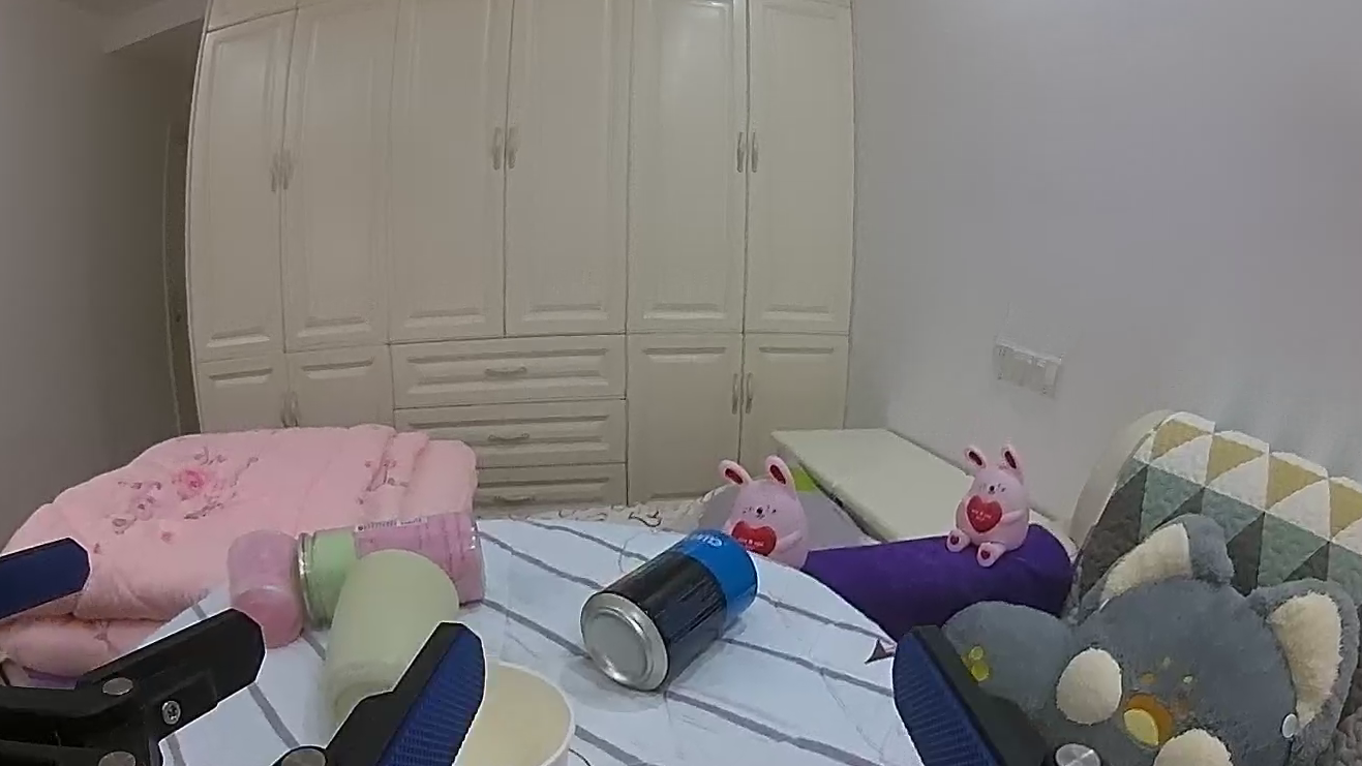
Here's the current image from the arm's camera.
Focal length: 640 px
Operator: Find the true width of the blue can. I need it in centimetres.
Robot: 6.3 cm
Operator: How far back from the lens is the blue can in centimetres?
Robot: 34.2 cm
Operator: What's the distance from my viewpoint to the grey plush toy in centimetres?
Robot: 48.5 cm
